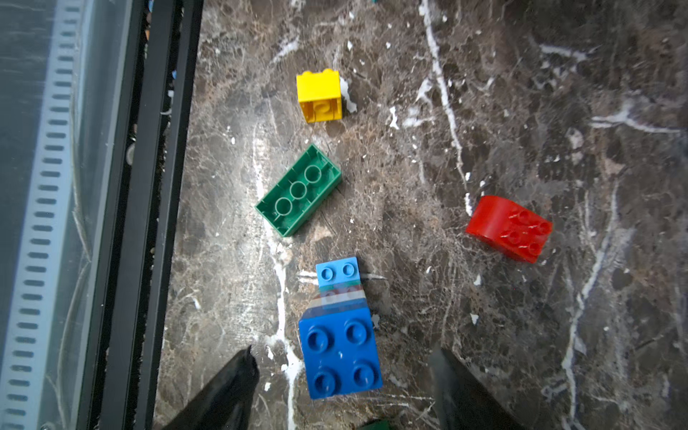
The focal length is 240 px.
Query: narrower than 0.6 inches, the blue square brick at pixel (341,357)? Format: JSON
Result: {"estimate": false}
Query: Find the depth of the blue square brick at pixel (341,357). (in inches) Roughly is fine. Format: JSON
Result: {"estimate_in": 4}
